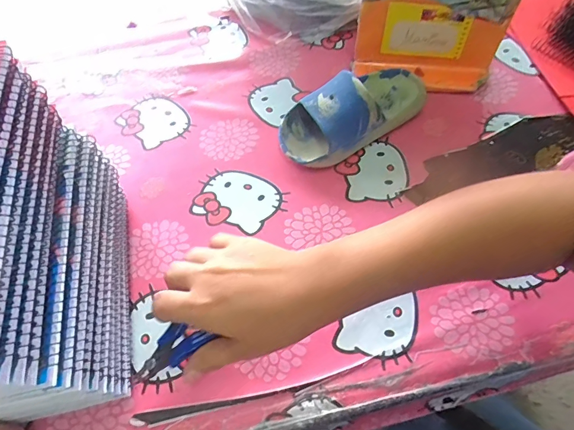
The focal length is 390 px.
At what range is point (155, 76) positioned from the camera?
1.665 ft

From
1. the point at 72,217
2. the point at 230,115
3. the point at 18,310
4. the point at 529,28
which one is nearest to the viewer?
the point at 18,310

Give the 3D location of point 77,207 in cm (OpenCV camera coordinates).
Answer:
(-15.1, -0.6, 28.0)

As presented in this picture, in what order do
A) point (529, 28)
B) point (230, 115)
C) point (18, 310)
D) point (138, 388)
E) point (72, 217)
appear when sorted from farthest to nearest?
point (529, 28), point (230, 115), point (138, 388), point (72, 217), point (18, 310)

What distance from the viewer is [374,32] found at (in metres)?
0.450

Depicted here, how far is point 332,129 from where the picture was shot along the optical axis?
0.394 meters

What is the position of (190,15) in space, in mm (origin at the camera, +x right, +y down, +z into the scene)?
(-144, -299, 582)

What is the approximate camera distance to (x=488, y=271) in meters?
0.270

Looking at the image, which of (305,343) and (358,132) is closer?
(305,343)

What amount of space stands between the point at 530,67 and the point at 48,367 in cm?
57.4

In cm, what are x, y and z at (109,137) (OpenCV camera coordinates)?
(-20.8, -9.1, 45.8)

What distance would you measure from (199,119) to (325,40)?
210 millimetres

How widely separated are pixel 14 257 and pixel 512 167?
443mm

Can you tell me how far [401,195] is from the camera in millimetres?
396

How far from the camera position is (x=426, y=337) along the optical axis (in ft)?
1.055

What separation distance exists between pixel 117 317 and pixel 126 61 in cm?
37.3

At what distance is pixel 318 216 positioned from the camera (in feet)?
1.274

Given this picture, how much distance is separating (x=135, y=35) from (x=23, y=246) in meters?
0.448

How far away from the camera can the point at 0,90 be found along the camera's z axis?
0.222 meters

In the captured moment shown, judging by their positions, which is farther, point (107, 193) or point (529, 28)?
point (529, 28)

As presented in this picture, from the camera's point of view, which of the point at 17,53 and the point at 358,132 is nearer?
the point at 358,132

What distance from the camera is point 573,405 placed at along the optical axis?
1032 millimetres

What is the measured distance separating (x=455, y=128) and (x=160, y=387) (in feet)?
1.305
